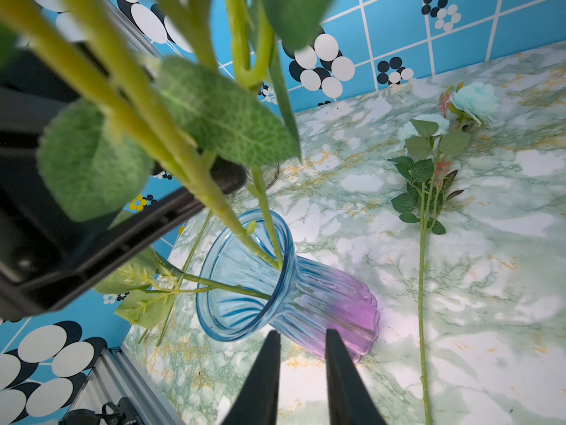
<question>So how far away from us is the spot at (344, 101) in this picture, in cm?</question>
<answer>58.6 centimeters</answer>
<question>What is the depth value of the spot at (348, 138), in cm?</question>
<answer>51.4 centimeters</answer>
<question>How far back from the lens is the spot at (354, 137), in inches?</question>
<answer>19.9 inches</answer>
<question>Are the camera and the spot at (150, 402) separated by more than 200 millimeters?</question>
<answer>yep</answer>
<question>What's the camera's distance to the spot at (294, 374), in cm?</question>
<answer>34.4 centimeters</answer>
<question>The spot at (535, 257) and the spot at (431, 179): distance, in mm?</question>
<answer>146 millimeters</answer>
